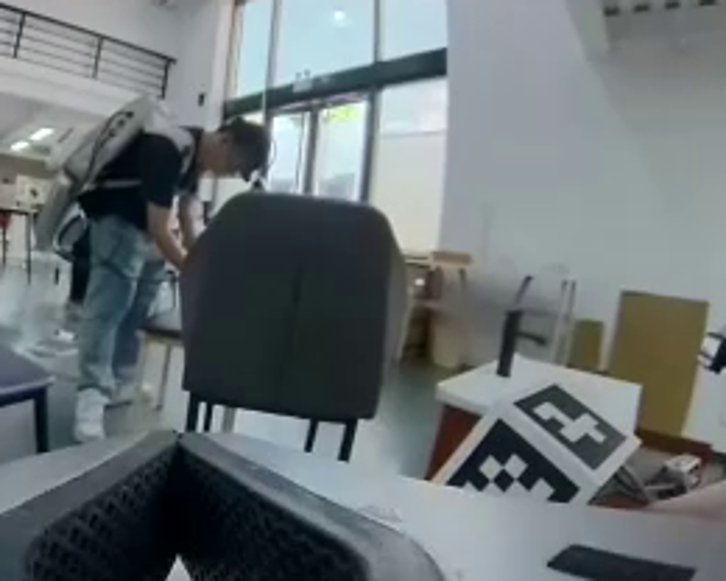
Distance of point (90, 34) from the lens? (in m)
roughly 3.968 m

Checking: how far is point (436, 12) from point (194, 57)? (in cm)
roughly 324.2 cm

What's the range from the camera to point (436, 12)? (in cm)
roughly 374.4 cm

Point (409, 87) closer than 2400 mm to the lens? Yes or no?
no

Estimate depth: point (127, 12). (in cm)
roughly 432.3 cm

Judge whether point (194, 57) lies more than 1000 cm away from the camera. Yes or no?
no

